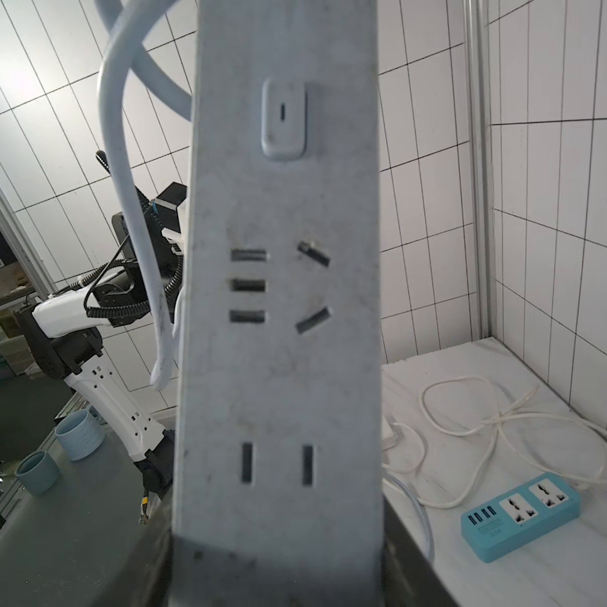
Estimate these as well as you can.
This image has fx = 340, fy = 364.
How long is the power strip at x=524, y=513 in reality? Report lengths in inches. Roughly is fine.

about 7 inches

